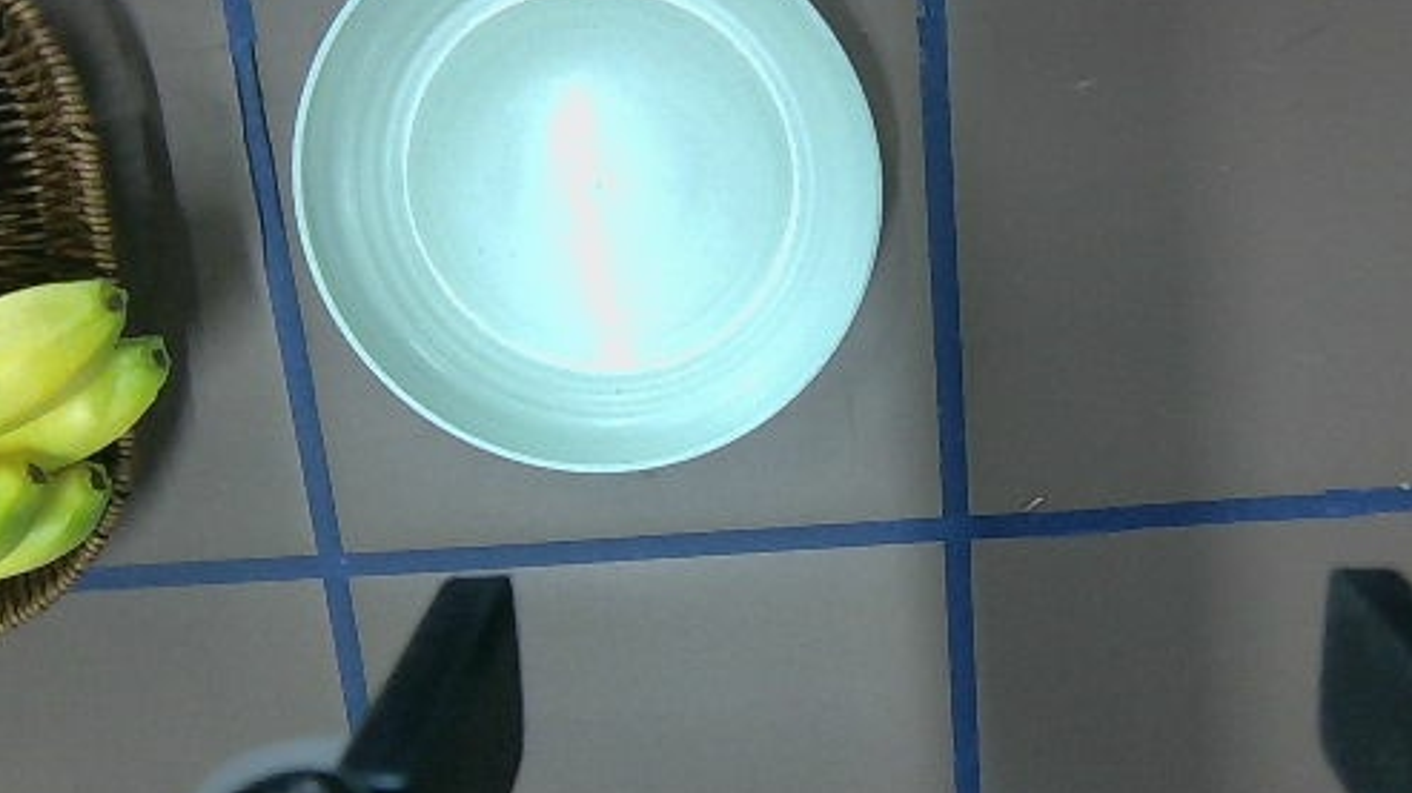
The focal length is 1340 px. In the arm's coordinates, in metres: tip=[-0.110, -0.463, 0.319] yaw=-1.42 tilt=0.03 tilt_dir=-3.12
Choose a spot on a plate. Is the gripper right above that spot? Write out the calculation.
Plate: at (591, 158)
Spot straight below the gripper: (879, 186)
Error right in the image ≈ -0.099 m
Error up in the image ≈ 0.009 m
Image right, in the arm's axes = (cos(yaw), sin(yaw)) = (cos(-1.42), sin(-1.42)) = (0.150, -0.989)
Image up, in the arm's axes = (-sin(yaw), cos(yaw)) = (0.989, 0.150)
Move = error right * image right + error up * image up = -0.099 * (0.150, -0.989) + 0.009 * (0.989, 0.150) = (-0.006, 0.099) m
Goal = tip + move = (-0.110, -0.463) + (-0.006, 0.099) = (-0.116, -0.364) m
Length of the move = sqrt((-0.006)^2 + 0.099^2) = 0.099 m
Lined up (within 0.02 m)? 0.099 >= 0.02, so no
